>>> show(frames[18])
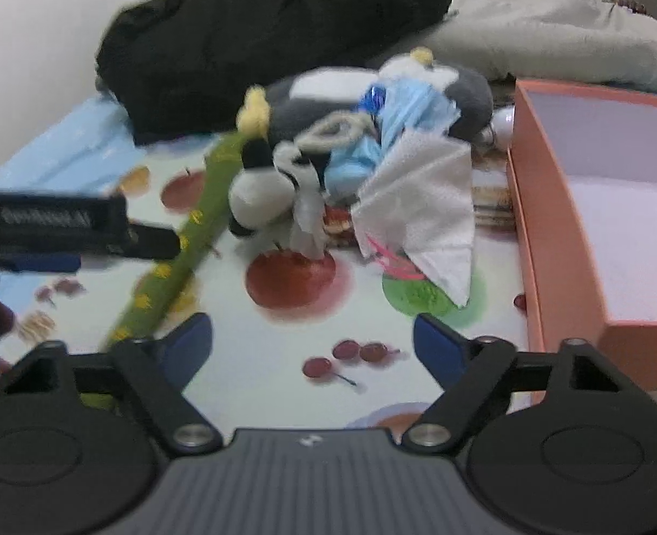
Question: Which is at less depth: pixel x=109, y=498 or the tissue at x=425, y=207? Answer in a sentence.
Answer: Pixel x=109, y=498 is in front.

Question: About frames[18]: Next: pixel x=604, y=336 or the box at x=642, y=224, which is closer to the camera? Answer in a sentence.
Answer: Pixel x=604, y=336 is closer.

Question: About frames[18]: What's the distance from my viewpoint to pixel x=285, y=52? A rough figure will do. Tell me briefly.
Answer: Approximately 557 mm.

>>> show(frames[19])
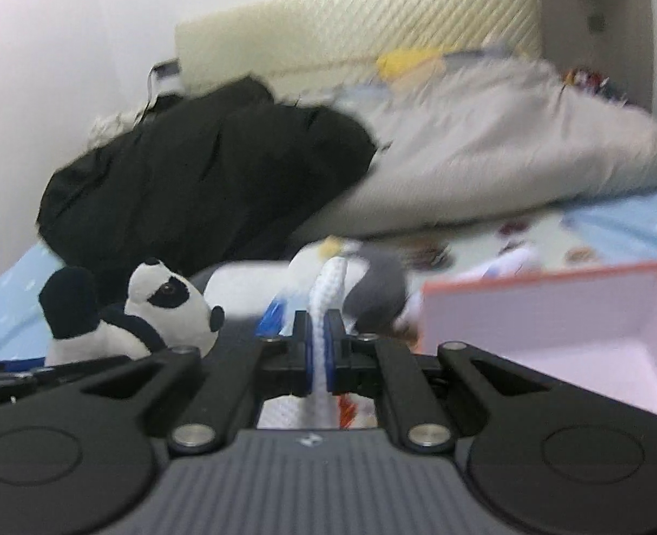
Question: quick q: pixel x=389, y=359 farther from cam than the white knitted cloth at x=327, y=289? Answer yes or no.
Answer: no

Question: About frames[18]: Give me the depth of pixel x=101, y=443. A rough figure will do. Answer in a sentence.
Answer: That's 51 mm.

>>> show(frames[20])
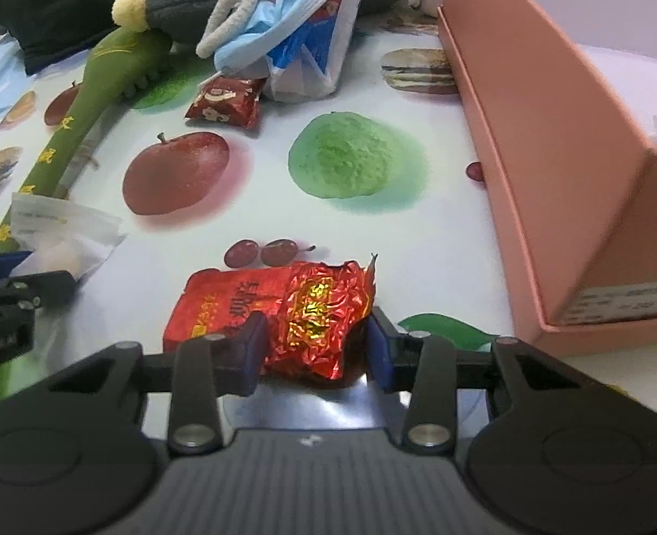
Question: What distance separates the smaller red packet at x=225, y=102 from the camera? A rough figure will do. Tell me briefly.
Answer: Close to 271 mm.

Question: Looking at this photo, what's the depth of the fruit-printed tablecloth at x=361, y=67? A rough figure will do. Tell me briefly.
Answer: Approximately 324 mm.

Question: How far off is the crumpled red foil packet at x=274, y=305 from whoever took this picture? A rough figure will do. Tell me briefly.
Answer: 143 mm or so.

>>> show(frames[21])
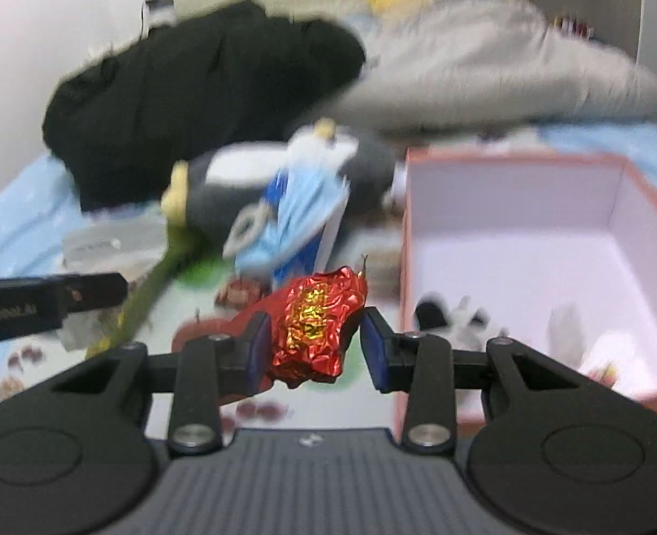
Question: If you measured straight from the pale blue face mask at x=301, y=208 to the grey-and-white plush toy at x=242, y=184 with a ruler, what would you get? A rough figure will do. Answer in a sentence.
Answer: It comes to 108 mm.

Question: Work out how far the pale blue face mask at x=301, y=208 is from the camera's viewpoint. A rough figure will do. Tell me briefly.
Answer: Estimated at 435 mm.

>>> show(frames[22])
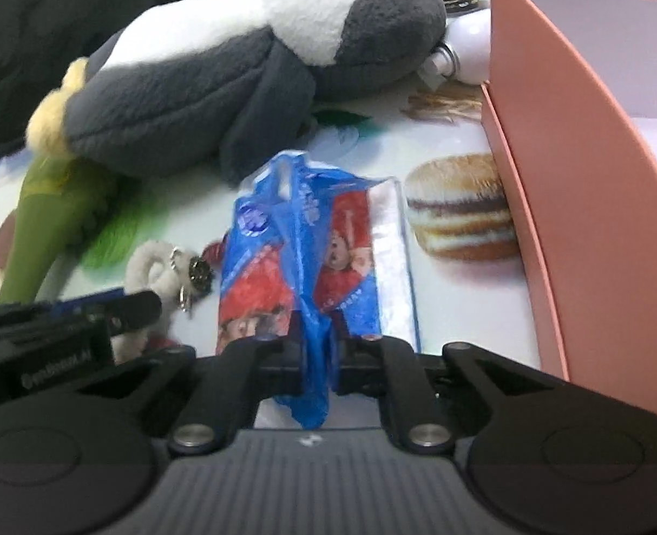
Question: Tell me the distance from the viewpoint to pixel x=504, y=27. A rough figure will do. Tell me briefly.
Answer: Approximately 178 mm.

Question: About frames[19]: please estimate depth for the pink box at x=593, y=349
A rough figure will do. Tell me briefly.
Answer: Close to 424 mm.

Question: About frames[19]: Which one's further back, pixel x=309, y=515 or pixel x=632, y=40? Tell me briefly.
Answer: Farther: pixel x=632, y=40

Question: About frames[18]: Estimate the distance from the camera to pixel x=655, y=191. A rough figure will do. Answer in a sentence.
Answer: I'd say 381 mm.

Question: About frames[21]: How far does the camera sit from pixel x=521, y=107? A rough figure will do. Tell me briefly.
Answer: 687 mm.

